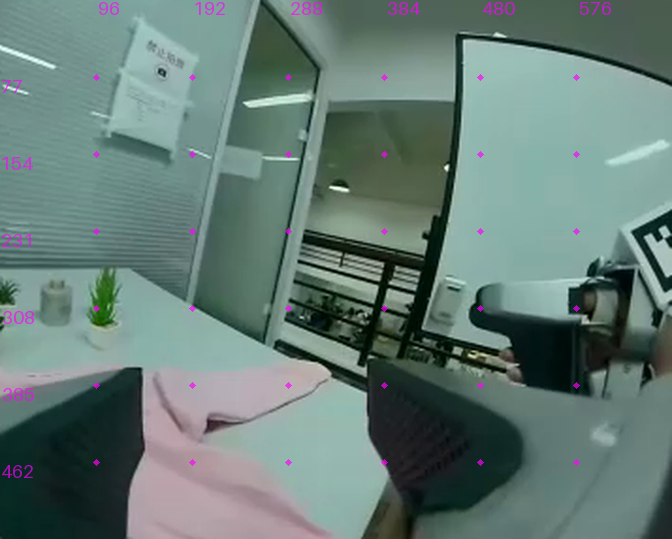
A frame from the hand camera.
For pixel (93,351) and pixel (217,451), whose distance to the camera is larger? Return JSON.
{"estimate": "pixel (93,351)"}

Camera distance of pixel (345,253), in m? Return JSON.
{"estimate_m": 2.293}

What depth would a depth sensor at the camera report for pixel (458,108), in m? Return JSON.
{"estimate_m": 0.747}

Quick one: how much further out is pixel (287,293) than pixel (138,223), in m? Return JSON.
{"estimate_m": 1.337}

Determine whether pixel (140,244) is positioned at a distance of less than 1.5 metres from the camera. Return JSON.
{"estimate": true}

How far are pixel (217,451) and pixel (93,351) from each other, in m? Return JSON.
{"estimate_m": 0.298}

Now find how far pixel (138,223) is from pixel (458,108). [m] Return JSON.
{"estimate_m": 1.197}

